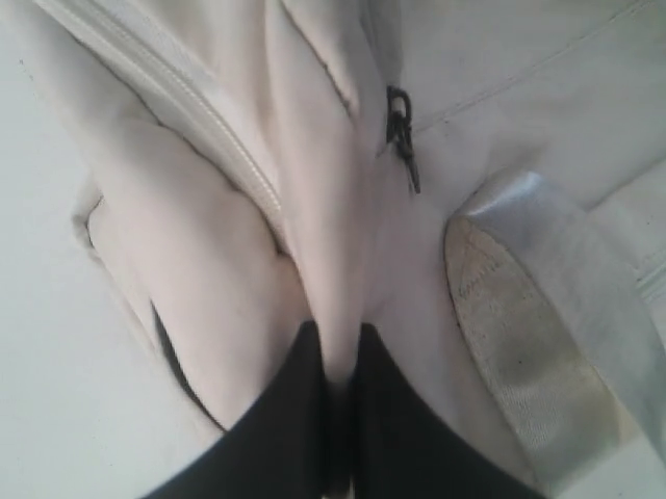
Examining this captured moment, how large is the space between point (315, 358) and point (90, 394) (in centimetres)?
24.2

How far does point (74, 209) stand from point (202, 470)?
0.976ft

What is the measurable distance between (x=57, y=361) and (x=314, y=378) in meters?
0.260

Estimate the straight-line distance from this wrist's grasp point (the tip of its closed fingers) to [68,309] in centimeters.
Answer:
24.3

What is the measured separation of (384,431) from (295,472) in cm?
1.6

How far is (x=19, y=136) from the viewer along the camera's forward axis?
0.340 m

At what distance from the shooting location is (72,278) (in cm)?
31.0

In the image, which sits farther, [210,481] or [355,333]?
[355,333]

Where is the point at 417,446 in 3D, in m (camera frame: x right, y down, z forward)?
(0.012, 0.030, 0.071)

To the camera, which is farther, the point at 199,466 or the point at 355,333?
the point at 355,333

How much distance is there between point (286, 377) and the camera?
9.2 cm

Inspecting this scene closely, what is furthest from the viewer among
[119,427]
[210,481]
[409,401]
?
[119,427]

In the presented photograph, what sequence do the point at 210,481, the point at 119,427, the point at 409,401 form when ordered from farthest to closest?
the point at 119,427 → the point at 409,401 → the point at 210,481

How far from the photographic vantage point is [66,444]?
28.3 centimetres

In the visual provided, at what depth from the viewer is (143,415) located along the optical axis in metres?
0.285

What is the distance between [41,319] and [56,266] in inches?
1.26

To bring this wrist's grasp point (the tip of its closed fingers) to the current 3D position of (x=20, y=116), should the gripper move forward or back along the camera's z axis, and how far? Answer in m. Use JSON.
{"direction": "forward", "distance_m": 0.224}

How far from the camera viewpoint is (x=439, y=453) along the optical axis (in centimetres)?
7.0

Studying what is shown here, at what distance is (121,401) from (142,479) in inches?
1.67

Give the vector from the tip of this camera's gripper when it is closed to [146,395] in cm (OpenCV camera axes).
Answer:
(-10.5, 6.2, 16.8)

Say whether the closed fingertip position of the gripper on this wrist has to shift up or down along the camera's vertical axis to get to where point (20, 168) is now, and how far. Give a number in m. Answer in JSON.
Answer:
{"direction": "up", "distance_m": 0.069}

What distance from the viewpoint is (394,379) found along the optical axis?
9.1cm

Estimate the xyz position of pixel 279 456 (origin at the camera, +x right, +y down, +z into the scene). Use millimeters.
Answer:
(-7, 31, 69)

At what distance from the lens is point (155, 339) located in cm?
29.3

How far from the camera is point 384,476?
6.3cm

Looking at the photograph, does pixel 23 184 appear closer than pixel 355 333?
No

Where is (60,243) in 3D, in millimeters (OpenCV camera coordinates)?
(-166, 11, 316)
